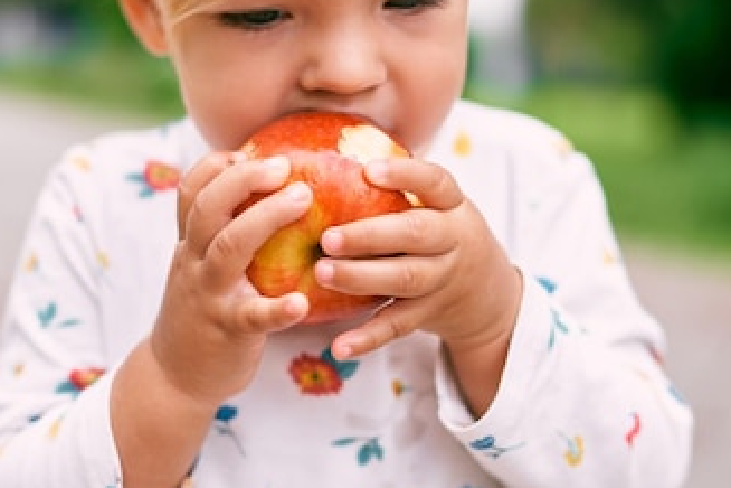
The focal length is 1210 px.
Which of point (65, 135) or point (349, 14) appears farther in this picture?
point (65, 135)

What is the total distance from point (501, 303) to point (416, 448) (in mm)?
171

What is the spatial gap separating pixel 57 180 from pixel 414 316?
1.34 feet

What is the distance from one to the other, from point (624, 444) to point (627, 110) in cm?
2621

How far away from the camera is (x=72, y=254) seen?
3.49ft

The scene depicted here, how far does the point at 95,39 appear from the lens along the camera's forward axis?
3556cm

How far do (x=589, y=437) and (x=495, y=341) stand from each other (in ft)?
0.42

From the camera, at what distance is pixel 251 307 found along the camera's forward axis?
2.73ft

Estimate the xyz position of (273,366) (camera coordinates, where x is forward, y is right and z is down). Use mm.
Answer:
(1013, -77, 102)

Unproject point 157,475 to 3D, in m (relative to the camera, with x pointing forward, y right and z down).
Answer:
(0.94, -0.16, 0.18)

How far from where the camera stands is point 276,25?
0.91 meters

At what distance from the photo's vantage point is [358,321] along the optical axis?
1.02 meters

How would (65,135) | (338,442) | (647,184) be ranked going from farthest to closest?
(65,135) > (647,184) > (338,442)

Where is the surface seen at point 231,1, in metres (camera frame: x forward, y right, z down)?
(0.89, -0.10, -0.18)

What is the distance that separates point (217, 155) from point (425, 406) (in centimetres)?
31

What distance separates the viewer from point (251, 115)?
3.06ft

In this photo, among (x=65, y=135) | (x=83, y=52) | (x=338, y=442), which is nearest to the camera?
(x=338, y=442)

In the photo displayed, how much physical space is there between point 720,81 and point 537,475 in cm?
1237

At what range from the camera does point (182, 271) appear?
0.86 meters

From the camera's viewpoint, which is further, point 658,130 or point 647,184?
point 658,130

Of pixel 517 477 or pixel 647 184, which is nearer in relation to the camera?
pixel 517 477

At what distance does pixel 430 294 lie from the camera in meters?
0.88

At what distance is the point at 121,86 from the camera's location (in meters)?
22.2
